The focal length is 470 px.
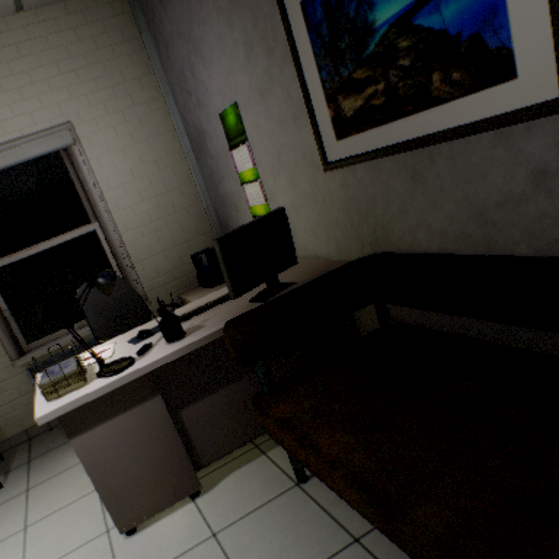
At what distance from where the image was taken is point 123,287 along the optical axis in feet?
12.1

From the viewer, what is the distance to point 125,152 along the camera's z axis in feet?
13.9

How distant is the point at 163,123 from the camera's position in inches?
173

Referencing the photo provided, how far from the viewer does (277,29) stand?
2.61m

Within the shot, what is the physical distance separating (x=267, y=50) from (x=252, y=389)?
6.18ft

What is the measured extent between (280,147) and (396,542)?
231 centimetres

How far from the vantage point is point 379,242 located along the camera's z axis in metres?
2.56

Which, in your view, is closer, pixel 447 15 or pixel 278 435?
pixel 447 15

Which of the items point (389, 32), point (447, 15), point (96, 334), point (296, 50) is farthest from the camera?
point (96, 334)

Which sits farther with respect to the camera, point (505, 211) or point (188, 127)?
point (188, 127)

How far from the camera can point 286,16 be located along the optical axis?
8.13ft

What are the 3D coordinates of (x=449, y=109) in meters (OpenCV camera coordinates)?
(0.60, -0.61, 1.92)

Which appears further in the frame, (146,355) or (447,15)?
(146,355)

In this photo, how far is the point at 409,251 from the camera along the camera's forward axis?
2.39 m

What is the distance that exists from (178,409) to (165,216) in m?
2.47

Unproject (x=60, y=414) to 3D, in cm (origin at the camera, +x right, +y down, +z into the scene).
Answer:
(-104, 64, 203)

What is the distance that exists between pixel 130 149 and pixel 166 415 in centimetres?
280

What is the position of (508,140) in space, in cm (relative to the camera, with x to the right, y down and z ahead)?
(76, -45, 178)

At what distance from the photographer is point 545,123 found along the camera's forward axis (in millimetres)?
1661

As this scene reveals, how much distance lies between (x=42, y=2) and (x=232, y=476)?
390 cm

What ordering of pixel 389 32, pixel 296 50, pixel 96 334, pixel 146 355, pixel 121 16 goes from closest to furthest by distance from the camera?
pixel 389 32 < pixel 146 355 < pixel 296 50 < pixel 96 334 < pixel 121 16

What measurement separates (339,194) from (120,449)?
1.80 metres

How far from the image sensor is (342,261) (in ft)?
9.43
